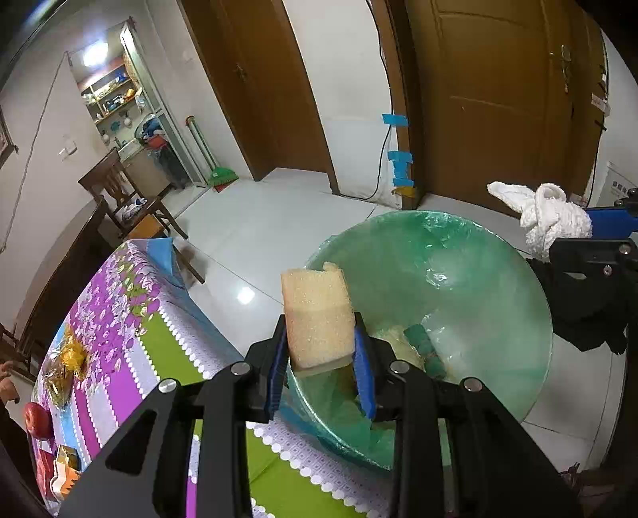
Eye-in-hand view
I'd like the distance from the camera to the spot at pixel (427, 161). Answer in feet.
4.0 ft.

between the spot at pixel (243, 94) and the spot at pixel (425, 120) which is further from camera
The spot at pixel (243, 94).

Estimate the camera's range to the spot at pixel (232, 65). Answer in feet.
4.4 ft.

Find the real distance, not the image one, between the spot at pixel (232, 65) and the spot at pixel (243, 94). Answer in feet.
0.9 ft.

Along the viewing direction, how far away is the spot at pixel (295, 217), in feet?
5.1 ft.

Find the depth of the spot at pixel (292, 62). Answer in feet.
3.8 ft.

